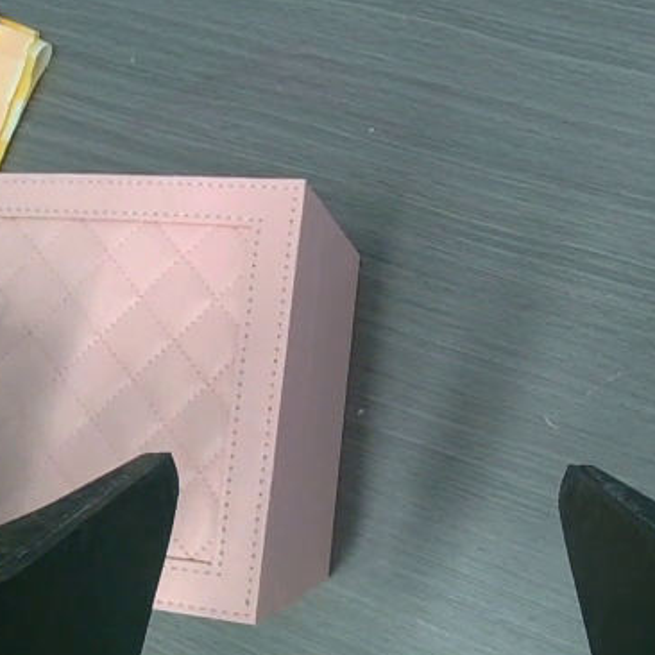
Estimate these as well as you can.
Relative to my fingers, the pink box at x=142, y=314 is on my left.
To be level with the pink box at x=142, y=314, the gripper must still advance 0.121 m.
